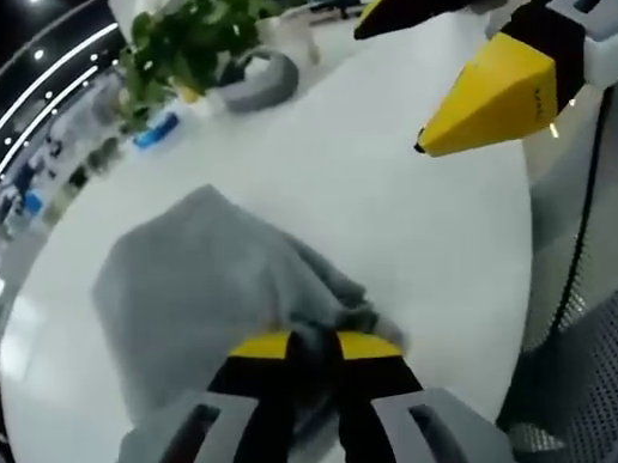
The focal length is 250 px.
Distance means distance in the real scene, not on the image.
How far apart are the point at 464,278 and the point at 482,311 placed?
0.03 metres

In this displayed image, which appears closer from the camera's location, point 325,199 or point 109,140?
point 325,199

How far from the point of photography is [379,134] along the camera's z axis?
0.26 m

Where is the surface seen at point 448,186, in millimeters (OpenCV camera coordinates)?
(117, -38, 188)

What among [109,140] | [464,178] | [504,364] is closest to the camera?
[504,364]

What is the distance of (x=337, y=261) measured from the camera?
180 millimetres

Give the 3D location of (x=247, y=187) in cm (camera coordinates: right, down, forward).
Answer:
(-6.9, -4.9, 27.5)

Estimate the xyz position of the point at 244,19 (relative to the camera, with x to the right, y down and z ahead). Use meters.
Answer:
(-0.124, -0.407, 0.352)

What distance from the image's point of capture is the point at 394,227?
0.18 meters

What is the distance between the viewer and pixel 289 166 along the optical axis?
0.27 metres

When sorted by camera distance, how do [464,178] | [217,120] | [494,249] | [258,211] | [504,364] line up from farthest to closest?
[217,120] > [258,211] > [464,178] > [494,249] > [504,364]

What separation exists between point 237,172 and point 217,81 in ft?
0.86

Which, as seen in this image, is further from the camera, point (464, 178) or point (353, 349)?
point (464, 178)

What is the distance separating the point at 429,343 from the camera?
124 mm

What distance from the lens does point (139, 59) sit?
1.080 feet

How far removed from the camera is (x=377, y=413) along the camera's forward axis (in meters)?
0.06

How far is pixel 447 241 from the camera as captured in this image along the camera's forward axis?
0.16m

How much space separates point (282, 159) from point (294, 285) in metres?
0.18

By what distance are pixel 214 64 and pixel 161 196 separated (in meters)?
0.27

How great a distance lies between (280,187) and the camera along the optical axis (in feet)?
0.83

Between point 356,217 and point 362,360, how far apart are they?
0.422ft

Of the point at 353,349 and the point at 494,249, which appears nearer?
the point at 353,349

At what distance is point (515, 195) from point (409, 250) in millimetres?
111
